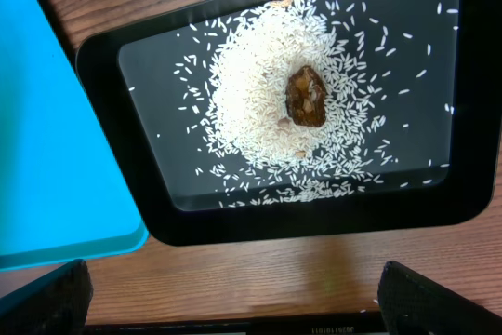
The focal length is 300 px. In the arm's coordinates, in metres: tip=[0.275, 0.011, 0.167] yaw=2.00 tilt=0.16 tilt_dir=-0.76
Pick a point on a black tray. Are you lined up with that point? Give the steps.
Black tray: at (443, 204)
Spot straight below the gripper: (267, 111)
Gap right in the picture ≈ 0.146 m
Gap up in the picture ≈ -0.065 m
Picture right, in the arm's axes = (cos(yaw), sin(yaw)) = (cos(2.00), sin(2.00)) = (-0.416, 0.909)
Picture up, in the arm's axes = (-sin(yaw), cos(yaw)) = (-0.909, -0.416)
Move = gap right × picture right + gap up × picture up = 0.146 × (-0.416, 0.909) + (-0.065) × (-0.909, -0.416) = (-0.002, 0.160) m
New position = tip + move = (0.275, 0.011) + (-0.002, 0.160) = (0.273, 0.171) m
Distance to move = √((-0.002)² + 0.160²) = 0.160 m
Lined up (within 0.02 m)? 0.160 ≥ 0.02, so no
